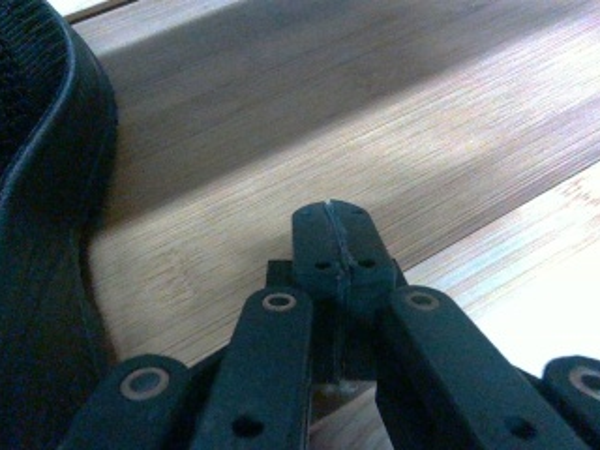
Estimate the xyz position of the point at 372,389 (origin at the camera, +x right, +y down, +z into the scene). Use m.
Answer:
(0.015, 0.035, 0.086)

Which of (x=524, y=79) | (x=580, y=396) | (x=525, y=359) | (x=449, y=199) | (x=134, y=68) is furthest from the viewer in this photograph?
(x=134, y=68)

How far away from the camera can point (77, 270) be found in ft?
0.344

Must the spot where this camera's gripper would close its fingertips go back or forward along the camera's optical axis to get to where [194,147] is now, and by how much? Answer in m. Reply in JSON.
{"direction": "forward", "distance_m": 0.032}

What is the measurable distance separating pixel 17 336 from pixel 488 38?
0.184 m

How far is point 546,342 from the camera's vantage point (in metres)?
0.103

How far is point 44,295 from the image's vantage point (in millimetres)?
86

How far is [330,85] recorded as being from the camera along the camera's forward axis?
0.157 metres

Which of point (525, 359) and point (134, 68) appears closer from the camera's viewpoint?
point (525, 359)

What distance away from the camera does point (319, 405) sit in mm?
85

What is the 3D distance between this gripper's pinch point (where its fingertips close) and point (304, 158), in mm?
40

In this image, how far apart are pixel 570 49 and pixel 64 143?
18.3 centimetres

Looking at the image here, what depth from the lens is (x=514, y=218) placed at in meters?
0.121

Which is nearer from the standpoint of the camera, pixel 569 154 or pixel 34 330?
pixel 34 330

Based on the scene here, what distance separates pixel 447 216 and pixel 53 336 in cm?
10.7

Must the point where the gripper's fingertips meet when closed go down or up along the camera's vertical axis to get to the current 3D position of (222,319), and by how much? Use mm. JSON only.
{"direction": "down", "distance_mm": 18}

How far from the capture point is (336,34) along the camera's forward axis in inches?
6.83

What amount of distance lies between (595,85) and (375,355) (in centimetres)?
13.6

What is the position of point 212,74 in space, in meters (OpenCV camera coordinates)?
(-0.036, -0.062, 0.167)

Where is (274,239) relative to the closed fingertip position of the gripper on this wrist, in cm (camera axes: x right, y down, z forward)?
(-1.4, -0.3, 1.0)

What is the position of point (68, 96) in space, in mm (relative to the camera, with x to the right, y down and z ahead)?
(-72, -40, 123)

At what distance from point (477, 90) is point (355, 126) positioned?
0.047 metres

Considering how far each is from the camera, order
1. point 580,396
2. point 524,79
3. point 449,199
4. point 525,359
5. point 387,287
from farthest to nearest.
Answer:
point 524,79 > point 449,199 > point 525,359 > point 387,287 > point 580,396

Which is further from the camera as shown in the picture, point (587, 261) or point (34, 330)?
point (587, 261)

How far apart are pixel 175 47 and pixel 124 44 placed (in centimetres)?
2.6

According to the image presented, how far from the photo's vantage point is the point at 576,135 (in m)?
0.135

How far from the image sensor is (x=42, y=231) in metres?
0.091
